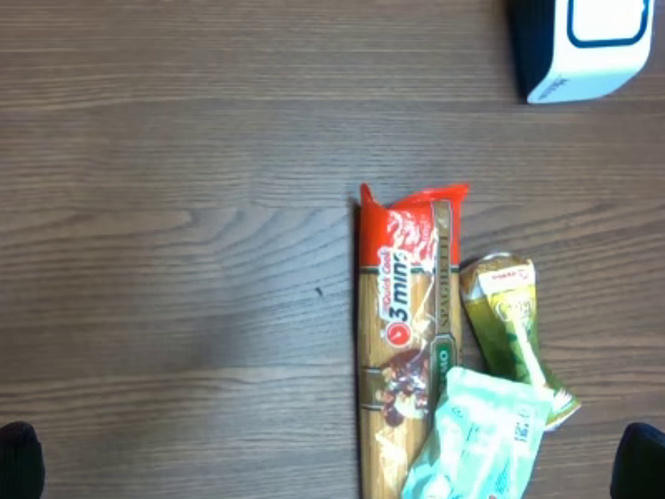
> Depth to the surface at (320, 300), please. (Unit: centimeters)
Depth: 43.4 cm.
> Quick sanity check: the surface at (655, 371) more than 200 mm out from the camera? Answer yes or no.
Yes
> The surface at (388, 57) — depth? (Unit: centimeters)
46.8 cm, roughly.
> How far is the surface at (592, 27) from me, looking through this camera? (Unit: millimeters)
The depth is 431 mm.
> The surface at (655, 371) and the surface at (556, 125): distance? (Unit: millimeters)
Roughly 240 mm in a straight line.
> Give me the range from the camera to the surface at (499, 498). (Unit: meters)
0.384 m, roughly.
